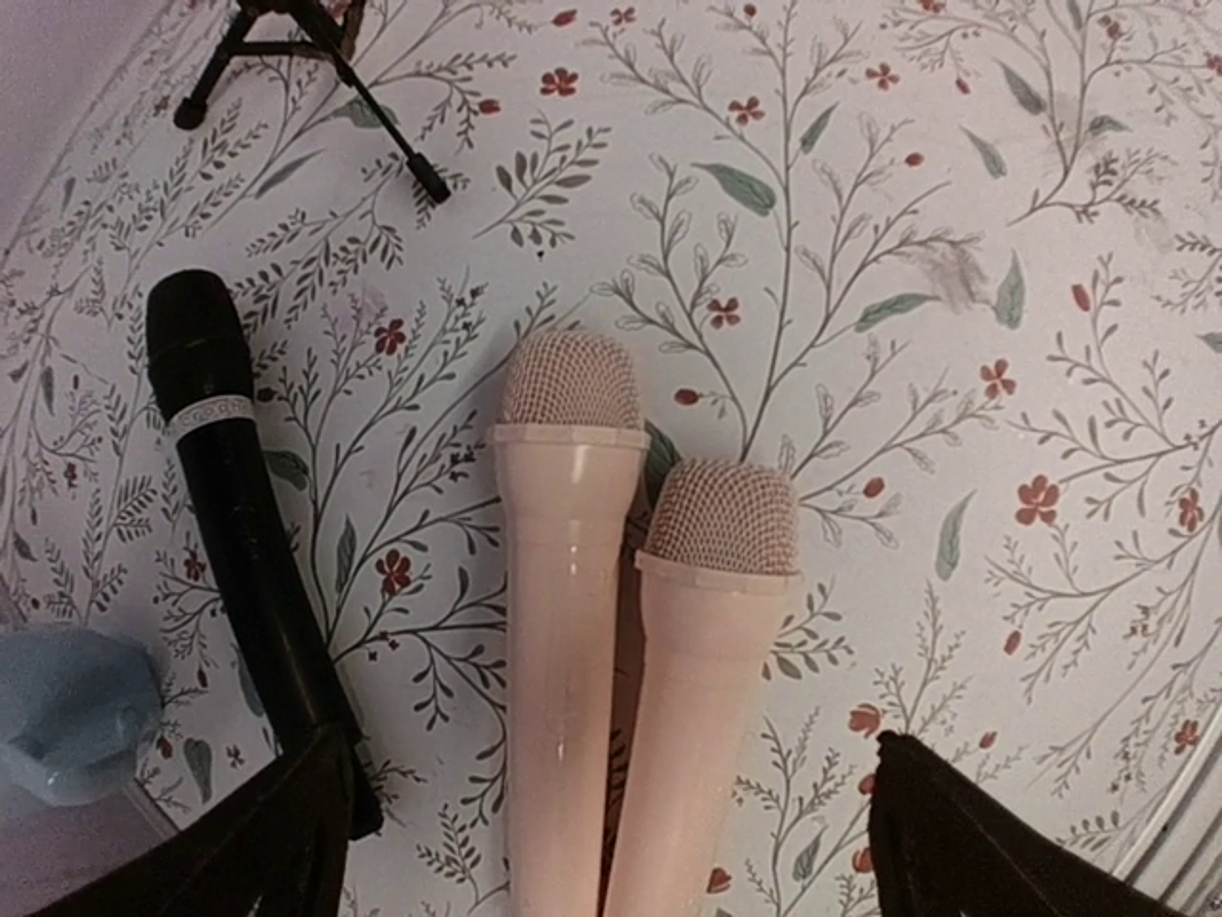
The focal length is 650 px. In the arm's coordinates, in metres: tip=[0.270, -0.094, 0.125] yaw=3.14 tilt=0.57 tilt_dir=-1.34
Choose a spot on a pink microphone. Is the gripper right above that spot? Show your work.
Pink microphone: pixel (569, 438)
Spot straight below the gripper: (653, 665)
Error right in the image: about -0.021 m
Error up in the image: about 0.065 m
Image right, in the arm's axes = (cos(yaw), sin(yaw)) = (cos(3.14), sin(3.14)) = (-1.000, 0.002)
Image up, in the arm's axes = (-sin(yaw), cos(yaw)) = (-0.002, -1.000)
Move = error right * image right + error up * image up = -0.021 * (-1.000, 0.002) + 0.065 * (-0.002, -1.000) = (0.021, -0.065) m
Goal = tip + move = (0.270, -0.094) + (0.021, -0.065) = (0.291, -0.159) m
Distance to move = sqrt(0.021^2 + (-0.065)^2) = 0.068 m
Lined up (within 0.02 m)? 0.068 >= 0.02, so no
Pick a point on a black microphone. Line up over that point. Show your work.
Black microphone: pixel (201, 377)
Spot straight below the gripper: (653, 665)
Error right in the image: about -0.168 m
Error up in the image: about 0.095 m
Image right, in the arm's axes = (cos(yaw), sin(yaw)) = (cos(3.14), sin(3.14)) = (-1.000, 0.002)
Image up, in the arm's axes = (-sin(yaw), cos(yaw)) = (-0.002, -1.000)
Move = error right * image right + error up * image up = -0.168 * (-1.000, 0.002) + 0.095 * (-0.002, -1.000) = (0.168, -0.095) m
Goal = tip + move = (0.270, -0.094) + (0.168, -0.095) = (0.438, -0.189) m
Distance to move = sqrt(0.168^2 + (-0.095)^2) = 0.193 m
Lined up before the move (within 0.02 m)? 0.193 >= 0.02, so no
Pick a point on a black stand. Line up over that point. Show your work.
Black stand: pixel (333, 39)
Spot straight below the gripper: (653, 665)
Error right in the image: about -0.137 m
Error up in the image: about 0.253 m
Image right, in the arm's axes = (cos(yaw), sin(yaw)) = (cos(3.14), sin(3.14)) = (-1.000, 0.002)
Image up, in the arm's axes = (-sin(yaw), cos(yaw)) = (-0.002, -1.000)
Move = error right * image right + error up * image up = -0.137 * (-1.000, 0.002) + 0.253 * (-0.002, -1.000) = (0.136, -0.253) m
Goal = tip + move = (0.270, -0.094) + (0.136, -0.253) = (0.406, -0.347) m
Distance to move = sqrt(0.136^2 + (-0.253)^2) = 0.287 m
Lined up before the move (within 0.02 m)? 0.287 >= 0.02, so no
